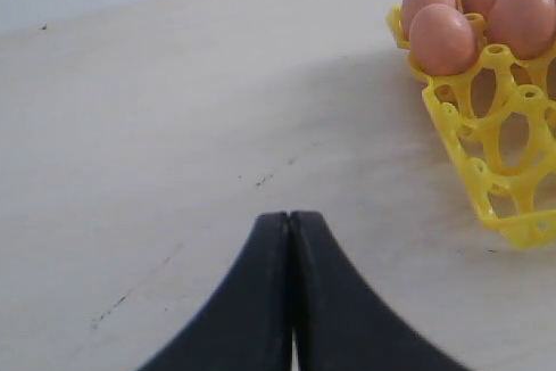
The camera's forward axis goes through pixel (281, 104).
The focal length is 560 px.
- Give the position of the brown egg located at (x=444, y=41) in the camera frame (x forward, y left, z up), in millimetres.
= (355, -103, 40)
